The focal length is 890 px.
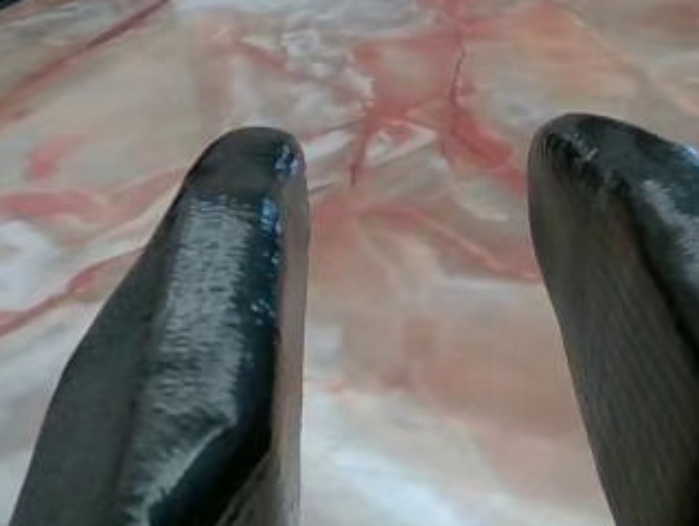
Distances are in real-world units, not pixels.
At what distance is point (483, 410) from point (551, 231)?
0.556ft

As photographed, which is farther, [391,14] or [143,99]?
[391,14]

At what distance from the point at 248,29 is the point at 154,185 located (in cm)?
21.0

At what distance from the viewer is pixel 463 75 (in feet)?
1.532

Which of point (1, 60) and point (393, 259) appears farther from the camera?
point (1, 60)

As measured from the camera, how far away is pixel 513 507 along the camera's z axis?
228mm

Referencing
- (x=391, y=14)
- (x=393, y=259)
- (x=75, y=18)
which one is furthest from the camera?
(x=75, y=18)

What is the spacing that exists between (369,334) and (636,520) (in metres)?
0.216

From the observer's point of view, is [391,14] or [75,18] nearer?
[391,14]

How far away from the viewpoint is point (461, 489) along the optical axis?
234mm

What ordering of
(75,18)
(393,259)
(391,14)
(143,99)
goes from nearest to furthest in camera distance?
(393,259)
(143,99)
(391,14)
(75,18)

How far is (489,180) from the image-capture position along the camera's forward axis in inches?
14.51

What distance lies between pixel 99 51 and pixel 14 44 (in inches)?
3.25

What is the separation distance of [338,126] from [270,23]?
182 mm

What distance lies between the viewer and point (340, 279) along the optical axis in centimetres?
32.0

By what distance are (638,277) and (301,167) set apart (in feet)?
0.119

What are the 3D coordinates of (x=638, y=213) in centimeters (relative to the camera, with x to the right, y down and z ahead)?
(2.3, -0.4, 7.0)

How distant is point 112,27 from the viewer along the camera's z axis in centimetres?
61.9

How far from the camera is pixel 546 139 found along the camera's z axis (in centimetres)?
9.5

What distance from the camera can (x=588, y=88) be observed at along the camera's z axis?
43.6cm

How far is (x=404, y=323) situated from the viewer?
0.965ft

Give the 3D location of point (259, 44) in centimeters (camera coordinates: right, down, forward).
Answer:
(-5.6, -13.6, 54.6)

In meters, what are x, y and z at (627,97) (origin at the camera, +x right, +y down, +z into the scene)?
(0.132, -0.079, 0.421)
